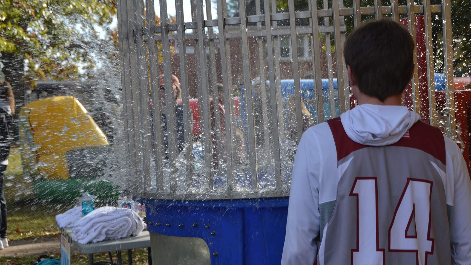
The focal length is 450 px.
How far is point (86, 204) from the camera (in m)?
4.062
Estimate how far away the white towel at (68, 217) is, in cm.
414.5
